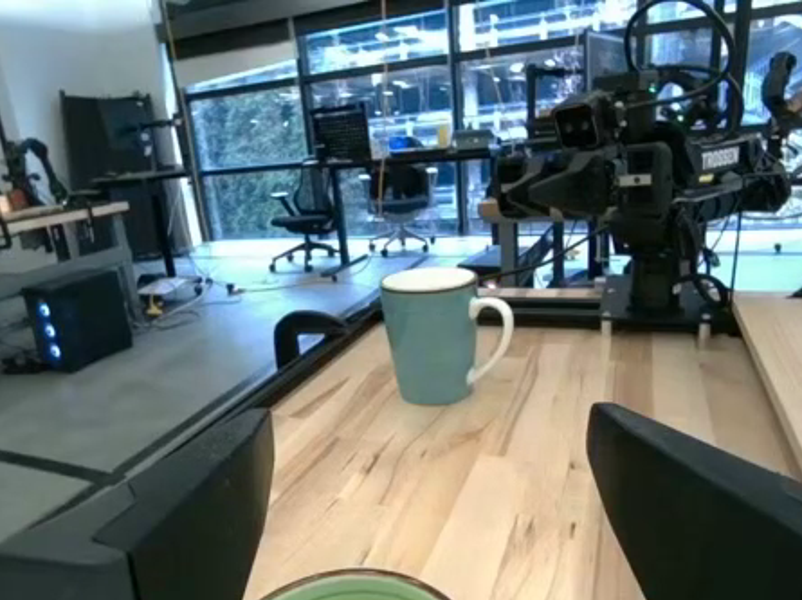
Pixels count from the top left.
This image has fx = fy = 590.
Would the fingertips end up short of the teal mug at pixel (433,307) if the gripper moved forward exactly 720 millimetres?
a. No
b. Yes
a. No

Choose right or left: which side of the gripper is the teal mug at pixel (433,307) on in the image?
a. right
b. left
a. right

